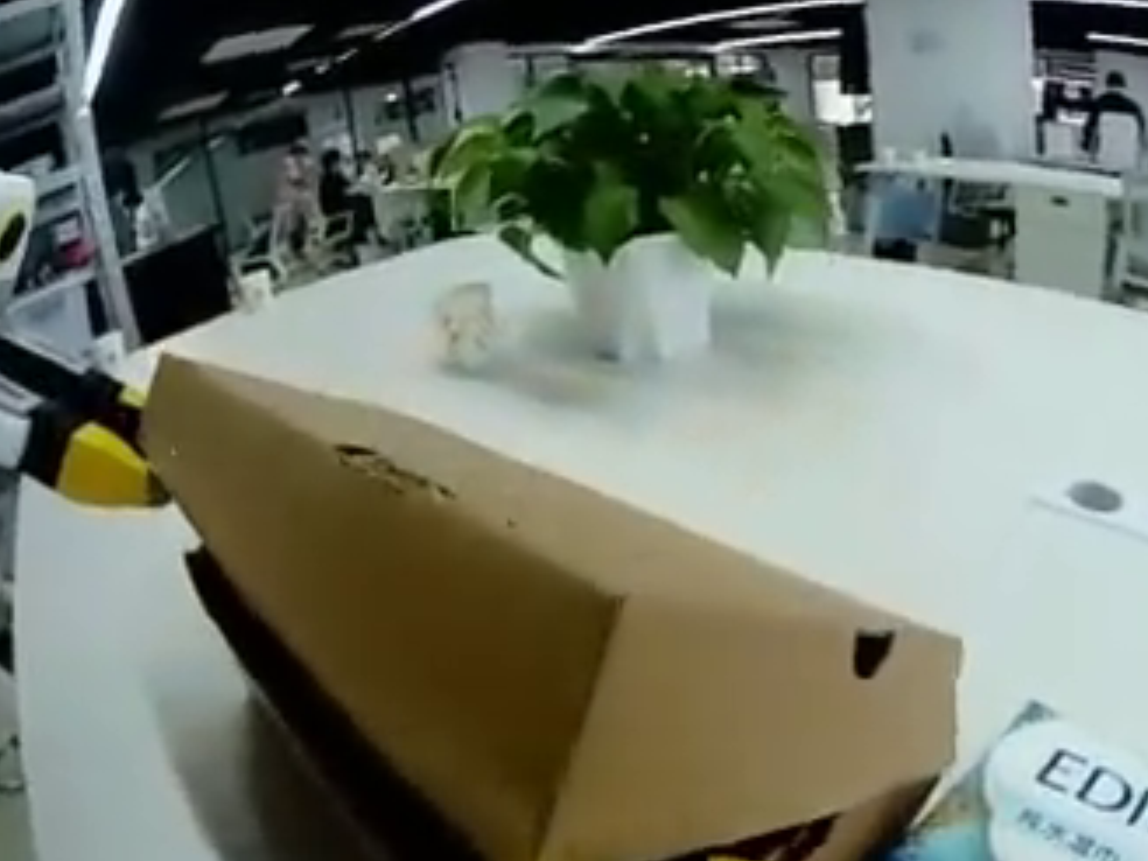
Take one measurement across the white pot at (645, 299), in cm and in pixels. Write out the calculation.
Actual size: about 13.7 cm
Edges: (579, 314), (712, 286)
Apparent size = sqrt((712 - 579)^2 + (314 - 286)^2) = 136 px
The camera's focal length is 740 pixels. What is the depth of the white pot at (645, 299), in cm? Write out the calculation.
Depth = focal length * actual size / apparent size = 740 * 13.7 / 136 = 74.5 cm
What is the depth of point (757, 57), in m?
5.28
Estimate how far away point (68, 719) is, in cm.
32.2
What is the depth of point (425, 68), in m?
5.42
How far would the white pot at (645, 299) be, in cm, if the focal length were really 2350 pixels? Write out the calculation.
Depth = focal length * actual size / apparent size = 2350 * 13.7 / 136 = 236.7 cm
